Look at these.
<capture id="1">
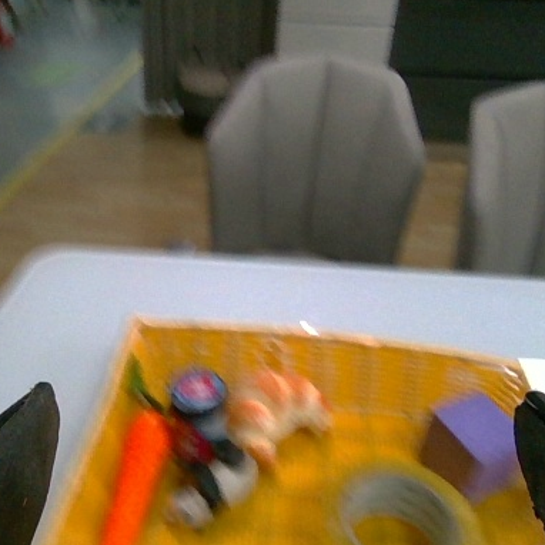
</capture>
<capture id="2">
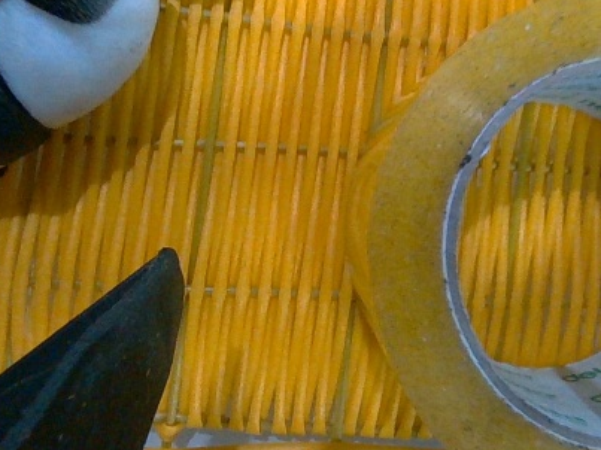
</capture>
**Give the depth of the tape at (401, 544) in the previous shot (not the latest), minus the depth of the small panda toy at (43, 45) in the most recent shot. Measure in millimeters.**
284mm

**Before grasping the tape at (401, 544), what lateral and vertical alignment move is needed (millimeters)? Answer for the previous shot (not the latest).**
right 116mm, then down 295mm

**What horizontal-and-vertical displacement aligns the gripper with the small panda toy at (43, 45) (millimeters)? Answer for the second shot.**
left 76mm, then up 26mm

